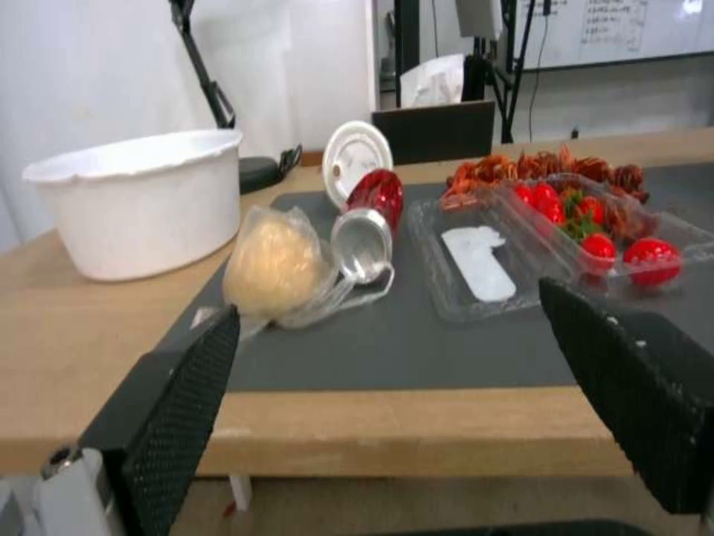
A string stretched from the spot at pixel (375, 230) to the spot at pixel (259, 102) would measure 58.9 cm.
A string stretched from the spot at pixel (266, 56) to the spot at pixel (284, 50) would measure 4.0 cm.
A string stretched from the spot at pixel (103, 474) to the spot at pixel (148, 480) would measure 0.9 cm.
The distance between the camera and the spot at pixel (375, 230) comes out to 30.7 cm.
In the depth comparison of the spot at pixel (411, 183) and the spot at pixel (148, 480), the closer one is the spot at pixel (148, 480).
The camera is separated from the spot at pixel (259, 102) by 79.0 cm.
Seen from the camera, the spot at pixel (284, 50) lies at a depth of 75.2 cm.
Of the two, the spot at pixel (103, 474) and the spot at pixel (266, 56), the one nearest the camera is the spot at pixel (103, 474).
